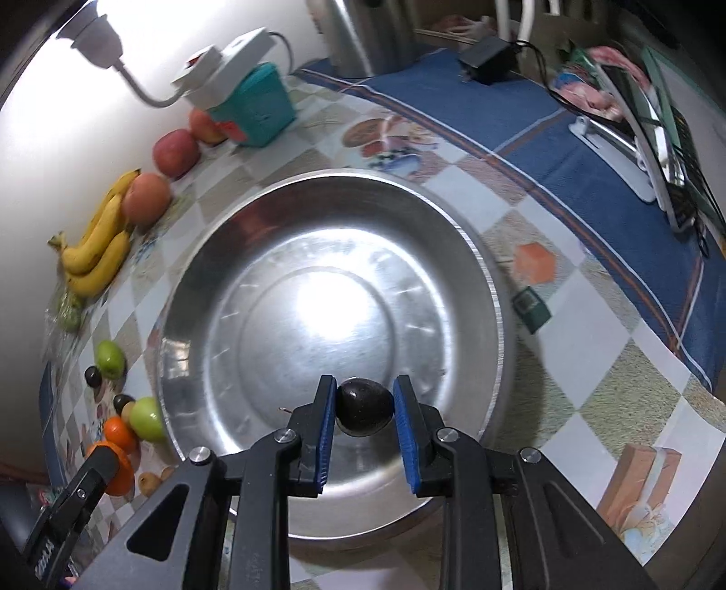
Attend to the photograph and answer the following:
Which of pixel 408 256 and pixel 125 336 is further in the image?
pixel 125 336

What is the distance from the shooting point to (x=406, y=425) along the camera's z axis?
88 millimetres

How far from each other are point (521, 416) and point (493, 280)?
0.077m

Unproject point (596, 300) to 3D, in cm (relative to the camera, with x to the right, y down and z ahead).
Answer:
(15.2, -0.7, 13.3)

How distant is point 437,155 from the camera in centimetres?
19.8

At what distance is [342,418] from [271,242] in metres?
0.148

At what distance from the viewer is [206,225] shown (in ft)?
0.797

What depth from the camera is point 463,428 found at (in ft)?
0.392

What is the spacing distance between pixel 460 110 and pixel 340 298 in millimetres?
228

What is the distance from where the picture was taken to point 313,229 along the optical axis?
0.198m

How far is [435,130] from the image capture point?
0.209m

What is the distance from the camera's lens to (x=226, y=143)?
0.304 m

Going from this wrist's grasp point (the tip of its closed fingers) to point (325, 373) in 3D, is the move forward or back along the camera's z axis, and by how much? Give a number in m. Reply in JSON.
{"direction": "forward", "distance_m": 0.037}

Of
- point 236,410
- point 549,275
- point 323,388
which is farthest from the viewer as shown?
point 236,410

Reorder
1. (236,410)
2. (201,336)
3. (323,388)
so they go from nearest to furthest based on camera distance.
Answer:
(323,388) < (236,410) < (201,336)

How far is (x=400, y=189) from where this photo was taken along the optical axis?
15.6 centimetres

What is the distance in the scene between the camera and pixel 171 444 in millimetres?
143

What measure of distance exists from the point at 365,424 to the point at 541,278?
135 mm

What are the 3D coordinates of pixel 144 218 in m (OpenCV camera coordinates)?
(-0.283, -0.122, 0.265)

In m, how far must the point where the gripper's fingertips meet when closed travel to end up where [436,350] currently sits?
0.050

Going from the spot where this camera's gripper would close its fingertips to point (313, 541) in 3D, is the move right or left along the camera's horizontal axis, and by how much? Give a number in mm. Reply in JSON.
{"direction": "left", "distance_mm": 25}

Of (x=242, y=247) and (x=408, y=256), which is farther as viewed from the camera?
(x=242, y=247)

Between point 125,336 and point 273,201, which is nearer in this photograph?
point 273,201

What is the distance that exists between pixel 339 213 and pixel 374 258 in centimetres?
4.3

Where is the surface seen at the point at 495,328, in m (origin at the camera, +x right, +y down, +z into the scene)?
(0.063, 0.008, 0.120)

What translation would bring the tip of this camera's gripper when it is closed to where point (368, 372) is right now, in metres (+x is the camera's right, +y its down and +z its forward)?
(0.003, -0.001, 0.031)

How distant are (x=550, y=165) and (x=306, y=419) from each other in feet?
0.829
